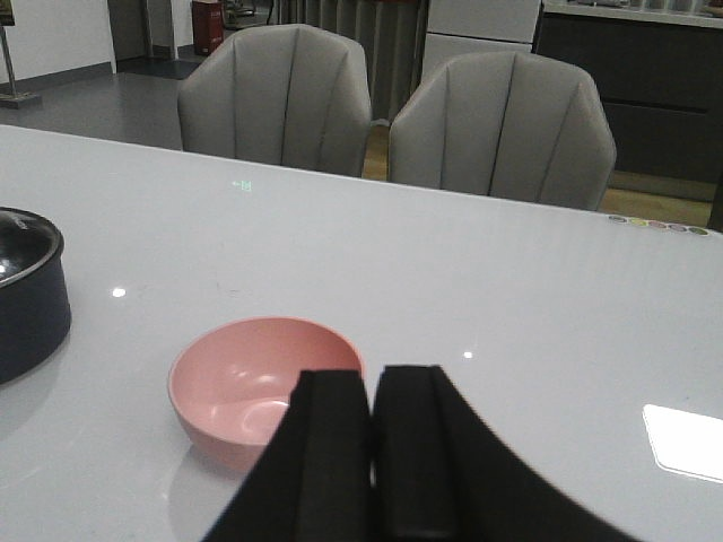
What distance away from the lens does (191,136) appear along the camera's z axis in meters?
1.391

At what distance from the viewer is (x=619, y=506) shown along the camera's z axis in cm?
38.0

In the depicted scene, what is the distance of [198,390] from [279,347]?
0.072 meters

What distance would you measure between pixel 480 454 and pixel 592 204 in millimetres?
1186

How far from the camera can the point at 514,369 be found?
1.648ft

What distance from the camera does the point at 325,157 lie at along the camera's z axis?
1.378 meters

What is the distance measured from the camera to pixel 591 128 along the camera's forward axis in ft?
3.802

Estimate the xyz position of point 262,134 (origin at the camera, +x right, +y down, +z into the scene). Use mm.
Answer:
(-250, -319, 1446)

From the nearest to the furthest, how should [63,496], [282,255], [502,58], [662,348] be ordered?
[63,496], [662,348], [282,255], [502,58]

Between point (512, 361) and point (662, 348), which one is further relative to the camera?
point (662, 348)

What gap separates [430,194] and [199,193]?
0.350m

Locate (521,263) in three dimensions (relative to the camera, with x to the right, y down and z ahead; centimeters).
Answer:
(20.0, 0.7, 68.5)

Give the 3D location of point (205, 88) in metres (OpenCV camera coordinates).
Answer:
(-0.375, -0.413, 1.365)

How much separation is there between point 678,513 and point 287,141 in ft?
4.065

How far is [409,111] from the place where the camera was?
1.239 meters

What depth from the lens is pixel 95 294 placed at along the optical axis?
21.95 inches

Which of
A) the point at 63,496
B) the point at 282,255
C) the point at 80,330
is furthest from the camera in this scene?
the point at 282,255

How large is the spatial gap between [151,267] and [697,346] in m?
0.571

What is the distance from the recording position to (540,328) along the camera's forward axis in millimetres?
564

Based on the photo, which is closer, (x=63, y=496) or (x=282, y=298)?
(x=63, y=496)

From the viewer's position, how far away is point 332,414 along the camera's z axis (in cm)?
9.6

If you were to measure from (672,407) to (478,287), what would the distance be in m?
0.221

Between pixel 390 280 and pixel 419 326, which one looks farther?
pixel 390 280
